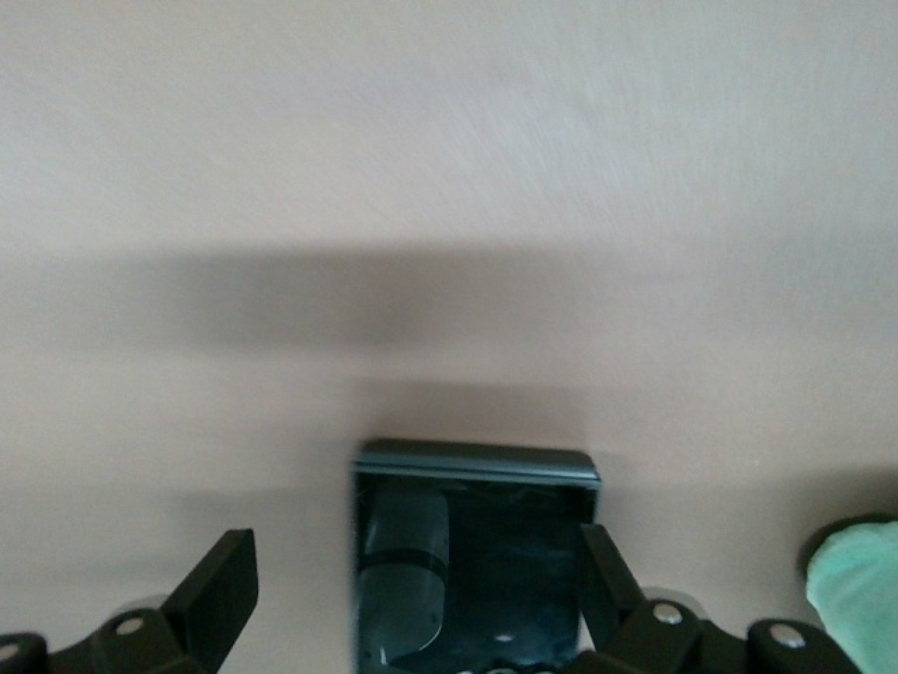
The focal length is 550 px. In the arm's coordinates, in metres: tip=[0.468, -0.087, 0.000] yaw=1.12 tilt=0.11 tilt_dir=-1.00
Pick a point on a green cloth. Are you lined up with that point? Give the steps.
Green cloth: pixel (852, 572)
Where the gripper would land: (416, 537)
Gap right in the image: about 0.122 m
Gap up in the image: about -0.002 m
Image right, in the arm's axes = (cos(yaw), sin(yaw)) = (cos(1.12), sin(1.12)) = (0.436, 0.900)
Image up, in the arm's axes = (-sin(yaw), cos(yaw)) = (-0.900, 0.436)
Move = gap right * image right + gap up * image up = 0.122 * (0.436, 0.900) + (-0.002) * (-0.900, 0.436) = (0.055, 0.109) m
Goal = tip + move = (0.468, -0.087) + (0.055, 0.109) = (0.523, 0.022) m
Distance to move = sqrt(0.055^2 + 0.109^2) = 0.122 m
Lined up (within 0.02 m)? 0.122 >= 0.02, so no
